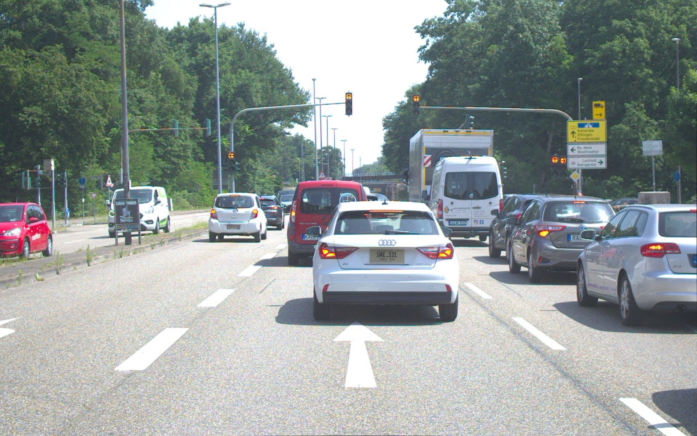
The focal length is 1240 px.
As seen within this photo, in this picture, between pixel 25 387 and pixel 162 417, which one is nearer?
pixel 162 417

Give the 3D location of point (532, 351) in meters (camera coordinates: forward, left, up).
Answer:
(11.85, -1.77, -1.30)

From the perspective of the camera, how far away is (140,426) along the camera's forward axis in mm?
8162

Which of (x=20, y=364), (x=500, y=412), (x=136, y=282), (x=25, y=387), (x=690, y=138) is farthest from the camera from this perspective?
(x=690, y=138)

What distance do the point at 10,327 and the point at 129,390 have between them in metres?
4.57

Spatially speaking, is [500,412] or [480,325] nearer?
[500,412]

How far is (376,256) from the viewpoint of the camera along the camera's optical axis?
14.1 metres

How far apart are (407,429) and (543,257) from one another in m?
13.7

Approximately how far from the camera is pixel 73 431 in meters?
7.84

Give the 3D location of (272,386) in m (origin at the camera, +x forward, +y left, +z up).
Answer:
(9.84, 0.58, -1.35)

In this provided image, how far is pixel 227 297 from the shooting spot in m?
17.7

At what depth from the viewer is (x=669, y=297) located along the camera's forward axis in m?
13.6

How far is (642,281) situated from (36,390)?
7340mm

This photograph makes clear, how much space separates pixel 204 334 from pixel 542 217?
1041cm

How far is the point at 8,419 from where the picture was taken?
8.32 meters

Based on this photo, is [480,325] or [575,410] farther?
[480,325]

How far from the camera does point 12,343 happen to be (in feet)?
40.2

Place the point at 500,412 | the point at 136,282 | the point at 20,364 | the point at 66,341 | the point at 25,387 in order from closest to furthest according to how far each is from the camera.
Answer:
the point at 500,412, the point at 25,387, the point at 20,364, the point at 66,341, the point at 136,282

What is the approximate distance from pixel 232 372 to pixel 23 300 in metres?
7.16

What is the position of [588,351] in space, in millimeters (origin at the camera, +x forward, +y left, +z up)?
(11960, -2330, -1316)

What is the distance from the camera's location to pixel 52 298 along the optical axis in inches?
683

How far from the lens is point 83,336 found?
1292 cm

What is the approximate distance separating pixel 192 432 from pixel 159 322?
6.59 metres
